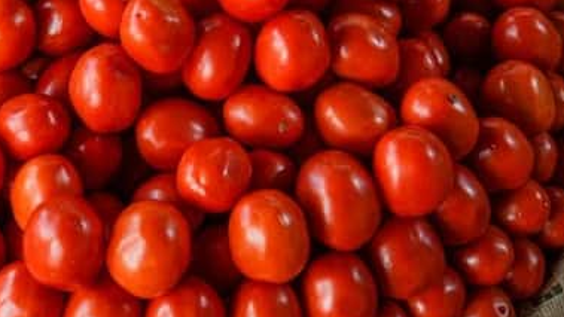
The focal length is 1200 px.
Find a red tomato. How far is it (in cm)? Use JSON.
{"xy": [64, 243], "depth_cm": 77.1}
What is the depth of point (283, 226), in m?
0.78
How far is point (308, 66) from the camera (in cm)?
82.7
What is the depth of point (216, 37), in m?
0.85
